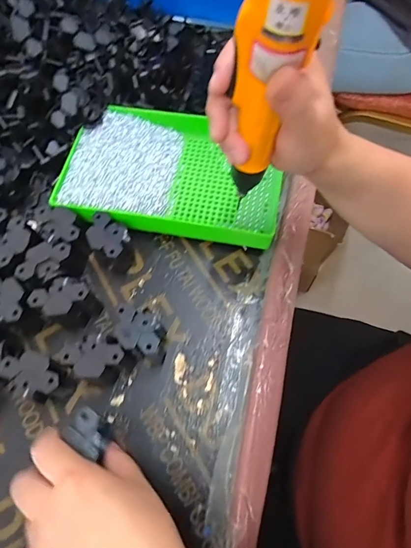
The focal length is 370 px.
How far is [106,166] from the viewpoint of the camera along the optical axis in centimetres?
42.5

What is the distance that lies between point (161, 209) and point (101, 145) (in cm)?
10.8

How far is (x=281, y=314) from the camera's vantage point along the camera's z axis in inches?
14.79

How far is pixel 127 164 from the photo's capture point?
42.6 cm

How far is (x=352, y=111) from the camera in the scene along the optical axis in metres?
0.912

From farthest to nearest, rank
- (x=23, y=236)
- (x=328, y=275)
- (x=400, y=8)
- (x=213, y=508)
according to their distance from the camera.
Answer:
(x=328, y=275), (x=400, y=8), (x=23, y=236), (x=213, y=508)

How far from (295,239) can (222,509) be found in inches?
10.50

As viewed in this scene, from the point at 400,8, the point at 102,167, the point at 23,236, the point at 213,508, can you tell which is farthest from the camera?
the point at 400,8

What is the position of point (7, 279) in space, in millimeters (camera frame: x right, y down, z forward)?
(-193, 6, 363)

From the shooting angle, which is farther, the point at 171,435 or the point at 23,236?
the point at 23,236

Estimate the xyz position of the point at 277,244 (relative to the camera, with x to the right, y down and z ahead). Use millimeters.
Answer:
(77, -31, 399)

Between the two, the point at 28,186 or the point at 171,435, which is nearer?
the point at 171,435

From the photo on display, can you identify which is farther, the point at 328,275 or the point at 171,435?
the point at 328,275

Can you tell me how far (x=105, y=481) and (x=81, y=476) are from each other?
0.016m

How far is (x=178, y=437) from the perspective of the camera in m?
0.338

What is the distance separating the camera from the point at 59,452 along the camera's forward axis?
25.9 cm

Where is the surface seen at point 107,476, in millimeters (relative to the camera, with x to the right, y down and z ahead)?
(-67, 138, 253)

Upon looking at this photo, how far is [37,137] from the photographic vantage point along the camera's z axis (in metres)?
0.436

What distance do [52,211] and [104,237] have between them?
0.230 ft

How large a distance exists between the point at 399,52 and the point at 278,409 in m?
0.823

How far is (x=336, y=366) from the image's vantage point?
47.4cm

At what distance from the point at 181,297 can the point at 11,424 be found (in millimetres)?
202

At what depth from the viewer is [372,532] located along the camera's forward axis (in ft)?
0.997
